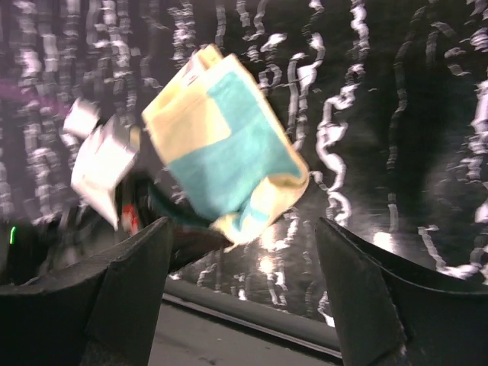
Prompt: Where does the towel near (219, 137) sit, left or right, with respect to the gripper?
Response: left

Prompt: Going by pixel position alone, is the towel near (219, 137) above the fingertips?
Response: yes

